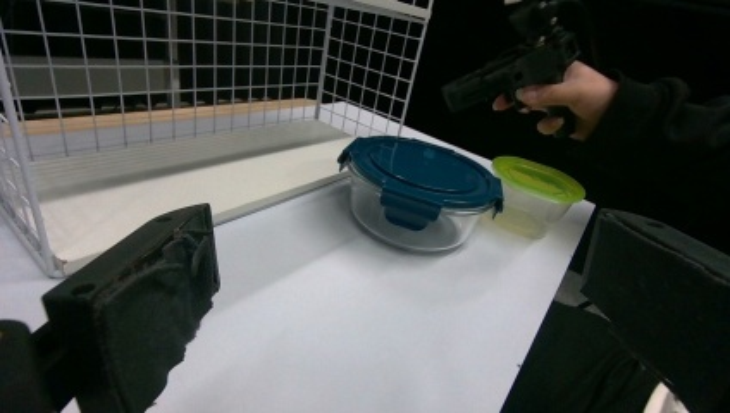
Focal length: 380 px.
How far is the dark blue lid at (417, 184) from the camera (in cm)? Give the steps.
True span ≈ 13.9 cm
Edges: (354, 172), (501, 201)
Apparent span = √((501 - 354)² + (201 - 172)²) = 150 px
Depth = focal length × true span / apparent span = 380 × 13.9 / 150 = 35.2 cm
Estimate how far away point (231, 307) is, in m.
0.249
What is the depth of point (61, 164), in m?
0.329
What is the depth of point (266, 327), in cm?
24.0
